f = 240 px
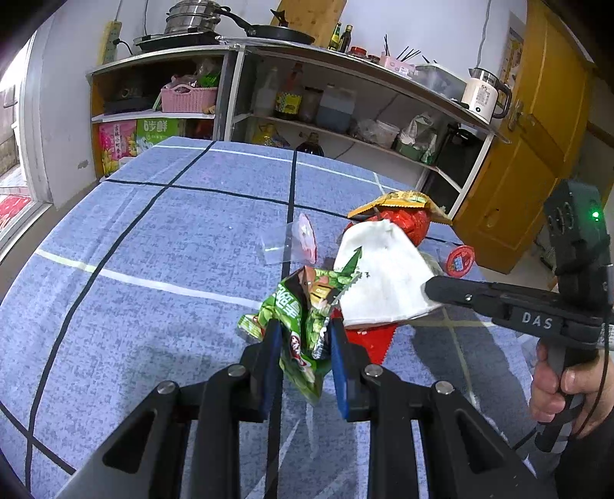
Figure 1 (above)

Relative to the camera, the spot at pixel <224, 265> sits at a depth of 18.7 centimeters.
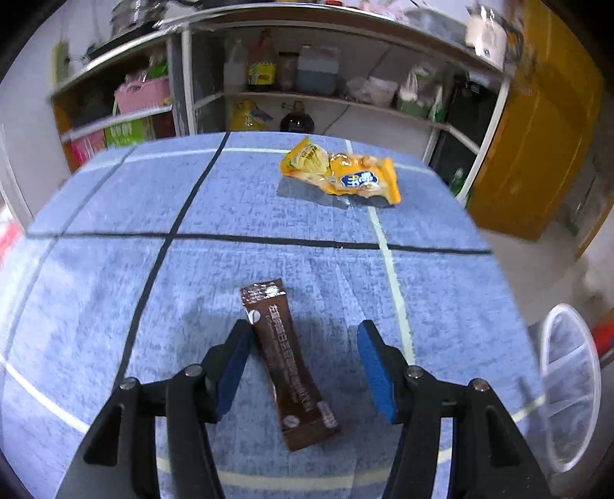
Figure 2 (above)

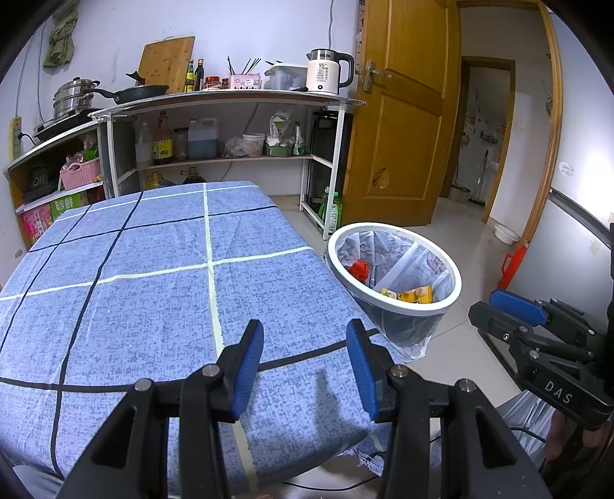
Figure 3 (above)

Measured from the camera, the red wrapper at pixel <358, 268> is 42.2 centimeters away.
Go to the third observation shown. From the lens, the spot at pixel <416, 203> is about 143.5 centimeters away.
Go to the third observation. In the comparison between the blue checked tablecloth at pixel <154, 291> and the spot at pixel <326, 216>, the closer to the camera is the blue checked tablecloth at pixel <154, 291>.
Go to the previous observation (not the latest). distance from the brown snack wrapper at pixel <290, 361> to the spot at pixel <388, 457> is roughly 7.5 centimeters
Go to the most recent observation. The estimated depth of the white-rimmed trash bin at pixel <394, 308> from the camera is 28.4 centimeters.
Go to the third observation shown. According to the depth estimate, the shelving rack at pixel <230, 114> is 108.4 centimeters from the camera.
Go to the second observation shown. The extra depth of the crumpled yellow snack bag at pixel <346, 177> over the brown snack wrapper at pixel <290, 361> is 12.4 centimeters.
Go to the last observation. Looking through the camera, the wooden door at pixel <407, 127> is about 109.1 centimeters away.
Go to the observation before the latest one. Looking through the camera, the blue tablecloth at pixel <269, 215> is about 18.8 centimeters away.
